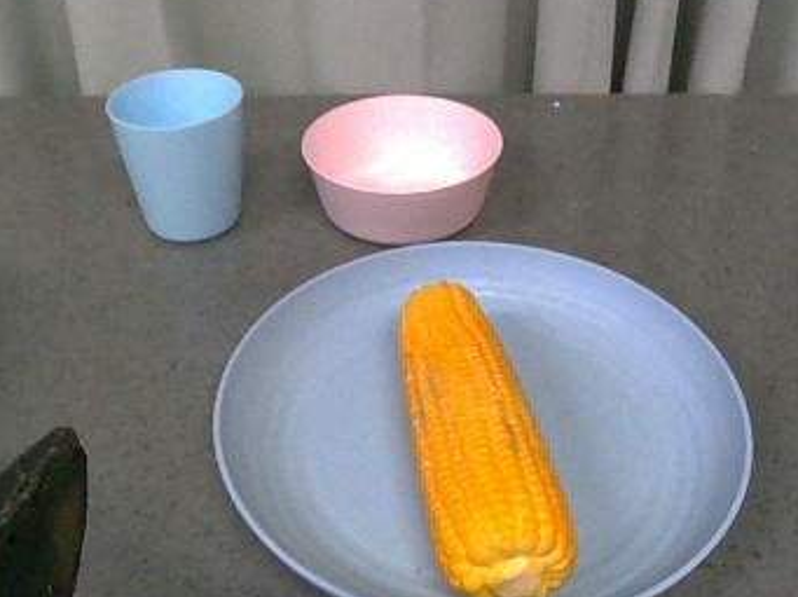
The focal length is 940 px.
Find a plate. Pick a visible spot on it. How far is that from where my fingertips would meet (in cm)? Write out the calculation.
Where the fingertips would meet: at (464, 449), depth ~ 10.0 cm
Plate: at (637, 399), depth ~ 41.9 cm
Ahead = object depth - fingertip depth = 41.9 - 10.0 = 31.9 cm
Right of the fingertips ~ 10.3 cm
Down from the fingertips ~ 4.9 cm
Distance = sqrt(ahead**2 + right**2 + down**2) = sqrt(31.9**2 + 10.3**2 + 4.9**2) = 33.9 cm
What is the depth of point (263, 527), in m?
0.342
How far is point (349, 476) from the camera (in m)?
0.387
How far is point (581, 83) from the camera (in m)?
0.701
